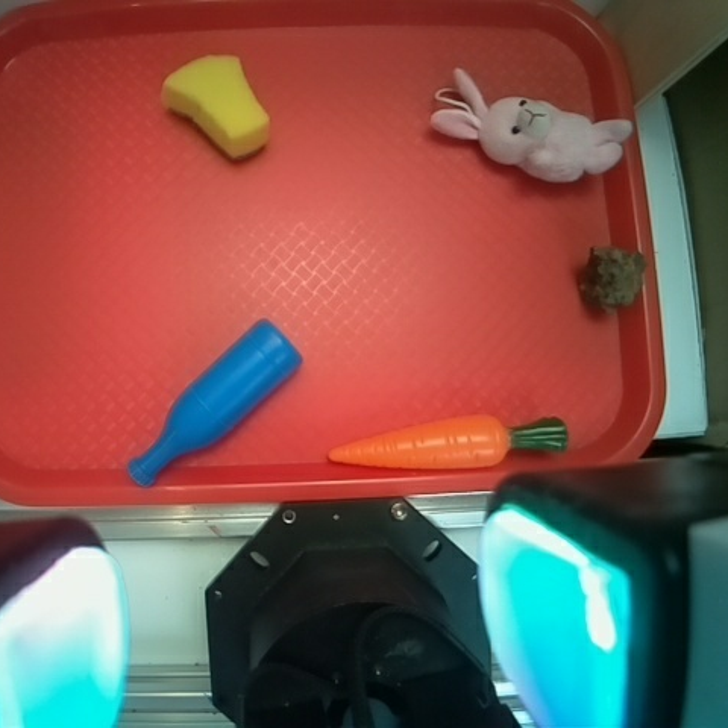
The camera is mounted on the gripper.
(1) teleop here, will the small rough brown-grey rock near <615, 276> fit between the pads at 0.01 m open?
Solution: no
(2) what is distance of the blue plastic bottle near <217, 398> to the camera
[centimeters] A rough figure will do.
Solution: 26 cm
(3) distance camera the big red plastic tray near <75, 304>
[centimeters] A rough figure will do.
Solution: 29 cm
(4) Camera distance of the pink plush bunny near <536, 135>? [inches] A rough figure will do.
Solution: 11 in
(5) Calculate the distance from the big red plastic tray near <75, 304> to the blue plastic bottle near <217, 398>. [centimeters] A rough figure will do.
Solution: 11 cm
